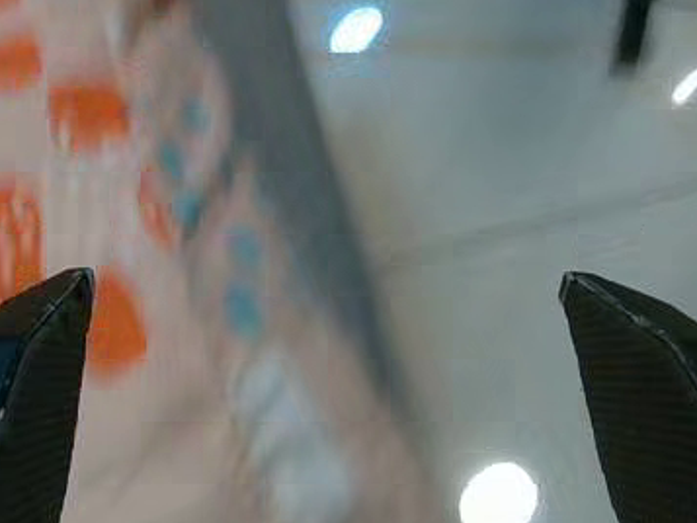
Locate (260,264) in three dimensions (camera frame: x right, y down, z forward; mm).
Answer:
(-29, 1, 254)

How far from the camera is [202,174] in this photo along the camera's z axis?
0.263 metres

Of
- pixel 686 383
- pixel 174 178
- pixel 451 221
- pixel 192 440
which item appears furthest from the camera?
pixel 451 221

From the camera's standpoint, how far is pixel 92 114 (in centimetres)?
23.5

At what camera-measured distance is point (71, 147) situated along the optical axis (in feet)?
0.734

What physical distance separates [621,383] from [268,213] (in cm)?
19.9

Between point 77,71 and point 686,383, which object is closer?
point 686,383

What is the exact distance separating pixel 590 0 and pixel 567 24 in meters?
0.039

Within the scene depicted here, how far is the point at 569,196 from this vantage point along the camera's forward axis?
849 millimetres

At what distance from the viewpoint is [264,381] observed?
21.2 cm

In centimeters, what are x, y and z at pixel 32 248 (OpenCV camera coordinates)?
(-8.4, -0.3, 20.3)

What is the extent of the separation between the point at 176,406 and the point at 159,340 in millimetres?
18

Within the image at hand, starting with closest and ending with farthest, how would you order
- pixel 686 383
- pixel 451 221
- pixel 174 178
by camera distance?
pixel 686 383
pixel 174 178
pixel 451 221

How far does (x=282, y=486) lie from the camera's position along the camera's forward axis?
0.193 metres

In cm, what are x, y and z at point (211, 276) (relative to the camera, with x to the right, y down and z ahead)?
(-3.9, 0.4, 22.4)

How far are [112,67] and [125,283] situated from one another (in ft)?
0.297

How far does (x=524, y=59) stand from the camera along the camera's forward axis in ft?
2.922

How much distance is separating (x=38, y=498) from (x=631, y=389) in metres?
0.071

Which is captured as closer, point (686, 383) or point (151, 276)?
point (686, 383)

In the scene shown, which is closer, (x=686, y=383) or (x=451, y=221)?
(x=686, y=383)

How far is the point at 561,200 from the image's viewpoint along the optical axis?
2.780 ft

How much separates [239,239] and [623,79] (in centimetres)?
73.9

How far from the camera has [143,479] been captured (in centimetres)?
17.9
